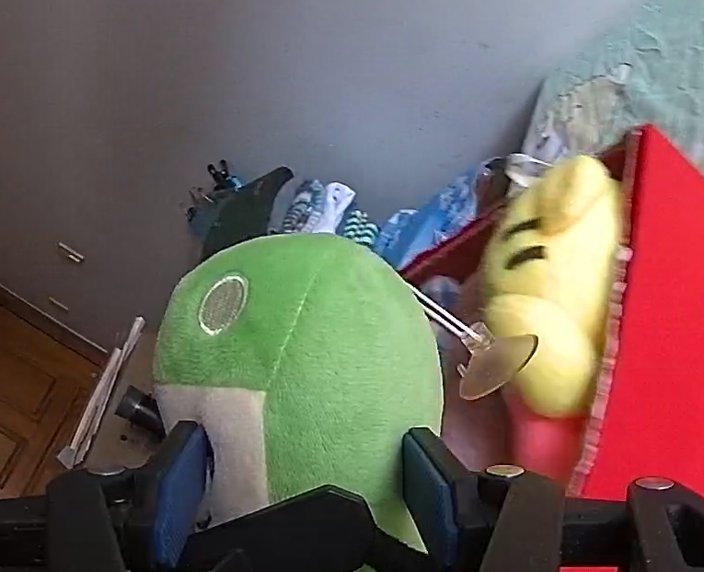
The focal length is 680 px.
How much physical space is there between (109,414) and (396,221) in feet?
2.455

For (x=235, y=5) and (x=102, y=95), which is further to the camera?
(x=102, y=95)

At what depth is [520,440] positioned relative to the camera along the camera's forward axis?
0.237 m

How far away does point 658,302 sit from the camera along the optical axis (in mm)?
225

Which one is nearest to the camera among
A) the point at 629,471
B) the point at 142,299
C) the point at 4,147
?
the point at 629,471

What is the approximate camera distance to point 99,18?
96.7 centimetres

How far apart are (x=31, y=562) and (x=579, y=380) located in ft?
0.577

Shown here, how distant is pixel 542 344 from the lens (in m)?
0.218

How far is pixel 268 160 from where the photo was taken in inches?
44.56

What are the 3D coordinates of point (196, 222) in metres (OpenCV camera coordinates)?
(-0.302, -0.124, 1.315)

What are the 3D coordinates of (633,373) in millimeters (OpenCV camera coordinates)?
(91, 28, 208)

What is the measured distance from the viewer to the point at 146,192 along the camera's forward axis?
4.541 ft

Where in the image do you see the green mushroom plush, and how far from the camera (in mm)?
(305,392), 135 mm

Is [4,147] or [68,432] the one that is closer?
[4,147]

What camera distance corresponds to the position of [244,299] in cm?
14.8

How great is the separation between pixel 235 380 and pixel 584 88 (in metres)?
0.604

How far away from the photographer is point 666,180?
0.251m

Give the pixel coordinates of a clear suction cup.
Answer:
(498,365)

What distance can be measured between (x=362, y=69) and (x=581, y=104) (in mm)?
342
